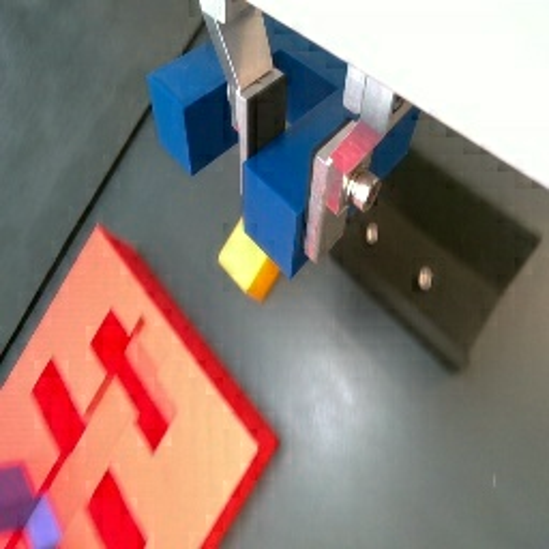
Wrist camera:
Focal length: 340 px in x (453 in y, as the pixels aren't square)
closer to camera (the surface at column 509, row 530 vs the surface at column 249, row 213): The surface at column 249, row 213
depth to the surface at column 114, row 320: 32.3 cm
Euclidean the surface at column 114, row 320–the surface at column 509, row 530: 34.0 cm
